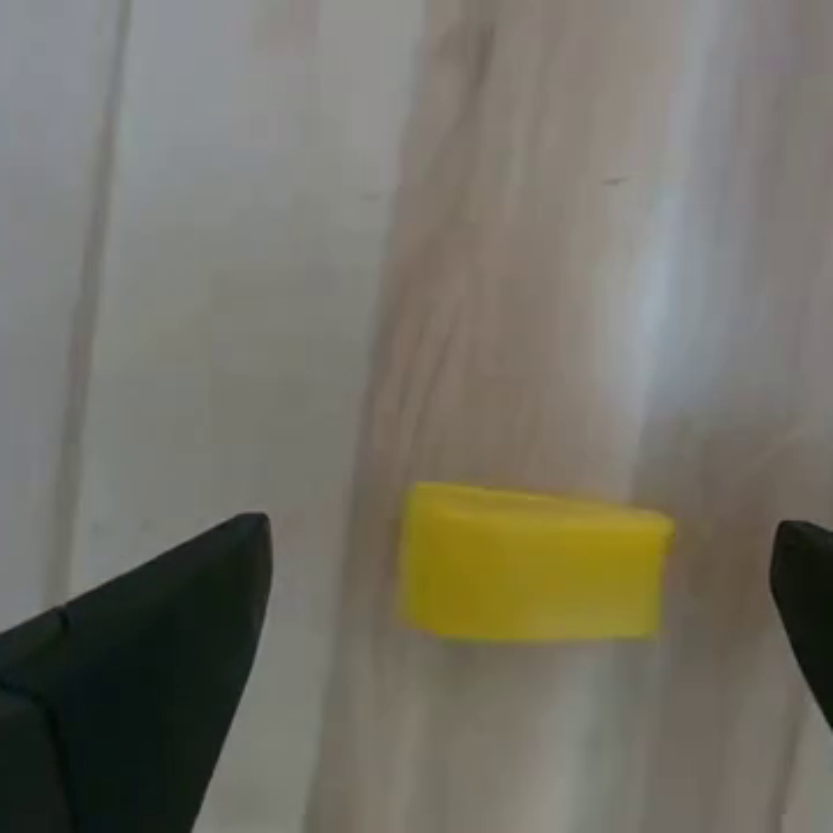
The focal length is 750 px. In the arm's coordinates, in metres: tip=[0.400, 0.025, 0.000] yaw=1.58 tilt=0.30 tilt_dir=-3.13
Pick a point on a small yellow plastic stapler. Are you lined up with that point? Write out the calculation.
Small yellow plastic stapler: pixel (535, 563)
Spot straight below the gripper: (527, 546)
Offset right in the picture ≈ 0.000 m
Offset up in the picture ≈ -0.001 m
Picture right, in the arm's axes = (cos(yaw), sin(yaw)) = (cos(1.58), sin(1.58)) = (-0.009, 1.000)
Picture up, in the arm's axes = (-sin(yaw), cos(yaw)) = (-1.000, -0.009)
Move = offset right × picture right + offset up × picture up = 0.000 × (-0.009, 1.000) + (-0.001) × (-1.000, -0.009) = (0.001, 0.000) m
Target = tip + move = (0.400, 0.025) + (0.001, 0.000) = (0.401, 0.025) m
Length of the move = √(0.001² + 0.000²) = 0.001 m
Lined up (within 0.02 m)? 0.001 < 0.02, so yes
